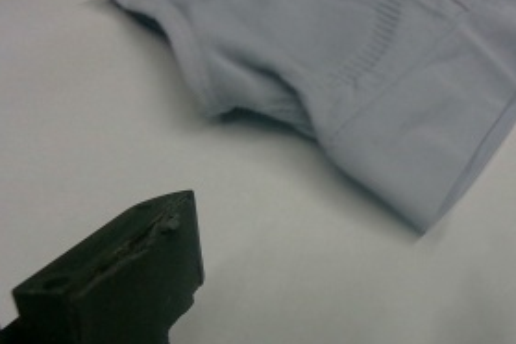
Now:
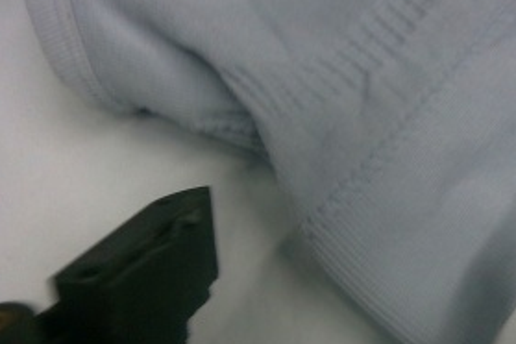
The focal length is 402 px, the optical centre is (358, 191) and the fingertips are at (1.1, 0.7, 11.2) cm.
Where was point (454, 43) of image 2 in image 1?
[402, 65]
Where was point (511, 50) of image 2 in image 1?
[437, 69]
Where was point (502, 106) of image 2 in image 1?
[434, 95]
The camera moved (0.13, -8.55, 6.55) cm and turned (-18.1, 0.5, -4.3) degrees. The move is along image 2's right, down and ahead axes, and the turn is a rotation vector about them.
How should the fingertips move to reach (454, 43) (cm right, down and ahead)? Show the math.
Match in image 1: (402, 65)
Lens distortion: small
Corrected for the turn = (402, 65) rotated by (18.1, -0.5, 4.3) degrees = (422, -91)
Parallax in y = -91 - 43 = -134 px
Pixels from centre = -91 - 191 = -282 px
Depth = (focal length · move down - pixels from centre · move ahead) / parallax = (402 · (-8.55) - (-282) · 6.55) / (-134) = (-3437.1 - (-1847.1)) / (-134) = -1590 / (-134) = 11.9 cm
Right of the camera = (x - centre x) · depth / focal length = (454 - 358) · 11.9 / 402 = 2.8 cm
Down from the camera = (y - centre y) · depth / focal length = (43 - 191) · 11.9 / 402 = -4.4 cm
Offset = (right, down, depth) - fingertips = (2.8, -4.4, 11.9) - (1.1, 0.7, 11.2) = (1.7, -5.1, 0.7) cm
If I closed now, would that point be between the fingertips? no
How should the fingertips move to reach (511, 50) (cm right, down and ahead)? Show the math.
Match in image 1: (437, 69)
Lens distortion: small
Corrected for the turn = (437, 69) rotated by (18.1, -0.5, 4.3) degrees = (462, -82)
Parallax in y = -82 - 50 = -132 px
Pixels from centre = -82 - 191 = -273 px
Depth = (focal length · move down - pixels from centre · move ahead) / parallax = (402 · (-8.55) - (-273) · 6.55) / (-132) = (-3437.1 - (-1788.15)) / (-132) = -1648.95 / (-132) = 12.5 cm
Right of the camera = (x - centre x) · depth / focal length = (511 - 358) · 12.5 / 402 = 4.8 cm
Down from the camera = (y - centre y) · depth / focal length = (50 - 191) · 12.5 / 402 = -4.4 cm
Offset = (right, down, depth) - fingertips = (4.8, -4.4, 12.5) - (1.1, 0.7, 11.2) = (3.7, -5.1, 1.3) cm
If I closed now, would that point be between the fingertips? no
